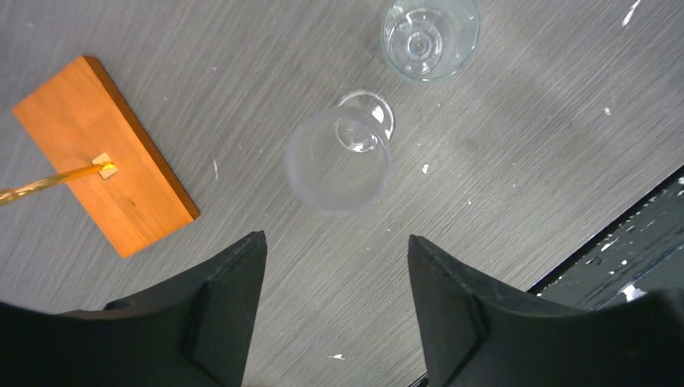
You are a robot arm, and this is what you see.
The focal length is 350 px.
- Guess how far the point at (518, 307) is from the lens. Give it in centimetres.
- 6.8 centimeters
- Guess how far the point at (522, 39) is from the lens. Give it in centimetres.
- 33.4 centimeters
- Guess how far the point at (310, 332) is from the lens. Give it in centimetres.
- 46.4 centimeters
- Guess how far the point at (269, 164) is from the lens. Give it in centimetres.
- 40.1 centimeters
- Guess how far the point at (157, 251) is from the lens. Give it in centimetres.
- 45.4 centimeters
